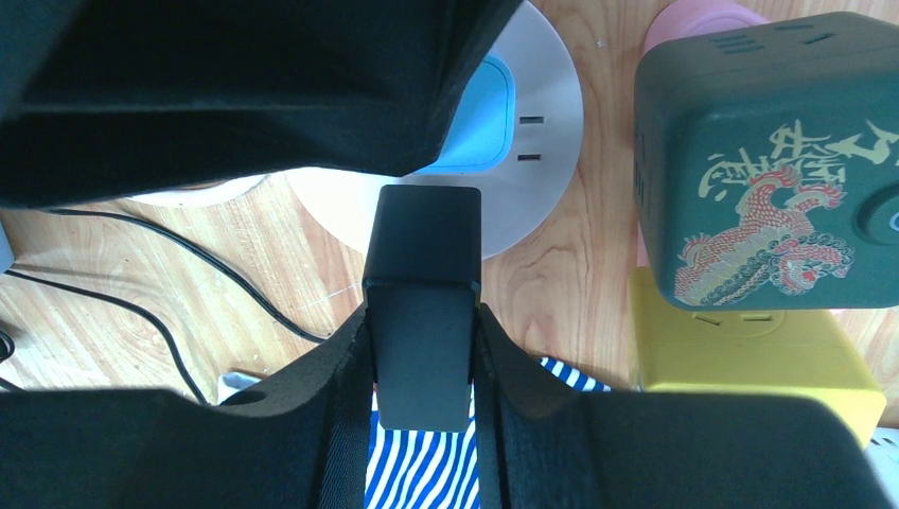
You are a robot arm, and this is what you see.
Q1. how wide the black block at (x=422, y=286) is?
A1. 1.1 in

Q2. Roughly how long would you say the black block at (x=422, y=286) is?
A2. 3.0 in

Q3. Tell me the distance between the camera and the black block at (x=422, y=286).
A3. 4.3 in

